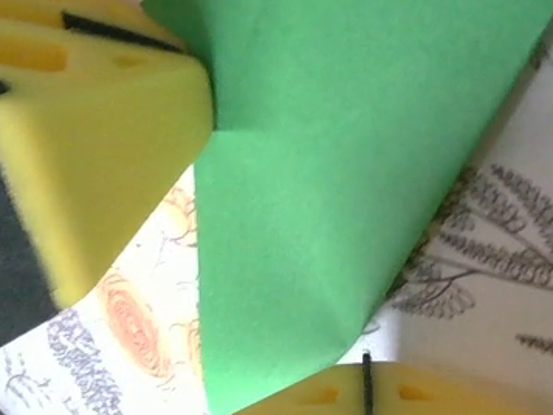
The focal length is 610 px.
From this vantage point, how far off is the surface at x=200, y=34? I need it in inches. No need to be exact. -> From the viewpoint of this photo, the surface at x=200, y=34 is 4 in away.
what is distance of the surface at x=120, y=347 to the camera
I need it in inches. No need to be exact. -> The distance from the camera to the surface at x=120, y=347 is 8 in.
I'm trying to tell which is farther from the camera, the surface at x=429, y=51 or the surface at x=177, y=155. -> Seen from the camera, of the surface at x=429, y=51 and the surface at x=177, y=155 the further one is the surface at x=177, y=155.
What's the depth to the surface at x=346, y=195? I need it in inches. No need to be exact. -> The range from the camera to the surface at x=346, y=195 is 3 in.
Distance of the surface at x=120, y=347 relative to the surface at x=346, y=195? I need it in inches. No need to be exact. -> From the surface at x=346, y=195 to the surface at x=120, y=347 it is 5 in.
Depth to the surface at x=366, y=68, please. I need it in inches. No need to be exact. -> The surface at x=366, y=68 lies at roughly 3 in from the camera.
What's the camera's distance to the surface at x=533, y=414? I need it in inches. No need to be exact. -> The distance from the camera to the surface at x=533, y=414 comes out to 3 in.
